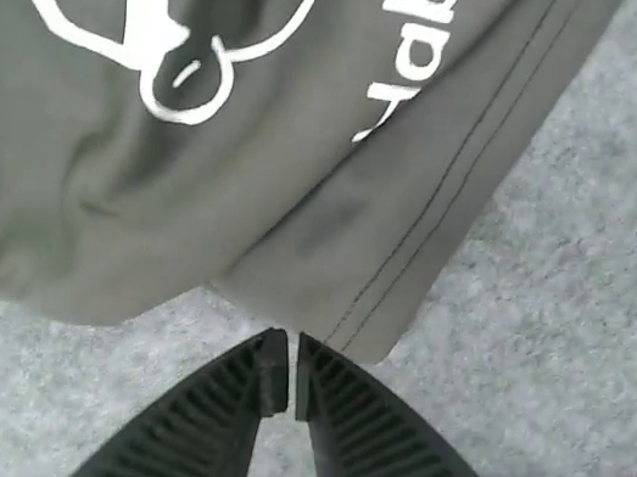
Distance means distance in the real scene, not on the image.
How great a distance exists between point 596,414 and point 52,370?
0.689 feet

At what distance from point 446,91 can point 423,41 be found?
0.025m

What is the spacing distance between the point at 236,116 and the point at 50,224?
6.7 centimetres

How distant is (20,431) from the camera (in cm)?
21.0

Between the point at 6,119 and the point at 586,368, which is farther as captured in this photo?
the point at 586,368

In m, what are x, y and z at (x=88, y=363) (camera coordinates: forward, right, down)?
(0.202, -0.084, 0.046)

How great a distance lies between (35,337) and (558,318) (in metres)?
0.190

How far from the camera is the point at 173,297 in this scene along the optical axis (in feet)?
0.586

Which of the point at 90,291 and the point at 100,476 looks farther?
the point at 90,291

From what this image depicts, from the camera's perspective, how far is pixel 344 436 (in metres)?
0.097

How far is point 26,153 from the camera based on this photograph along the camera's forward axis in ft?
0.551

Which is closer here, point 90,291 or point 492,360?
point 90,291

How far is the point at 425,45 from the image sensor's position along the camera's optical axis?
0.153 m

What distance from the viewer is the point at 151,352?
0.660 ft

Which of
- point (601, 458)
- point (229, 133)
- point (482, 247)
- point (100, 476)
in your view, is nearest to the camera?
point (100, 476)

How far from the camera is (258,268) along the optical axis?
18.0 cm

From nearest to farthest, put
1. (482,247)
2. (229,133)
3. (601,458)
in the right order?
1. (229,133)
2. (482,247)
3. (601,458)

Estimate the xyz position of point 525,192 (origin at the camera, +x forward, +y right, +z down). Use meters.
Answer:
(0.184, 0.069, -0.015)

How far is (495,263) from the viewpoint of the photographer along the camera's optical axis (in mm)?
192

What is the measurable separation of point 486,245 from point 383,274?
0.126ft

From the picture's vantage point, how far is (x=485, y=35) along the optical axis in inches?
6.59

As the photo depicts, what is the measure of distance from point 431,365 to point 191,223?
105mm

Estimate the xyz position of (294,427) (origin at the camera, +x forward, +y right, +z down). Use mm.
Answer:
(214, -10, 75)
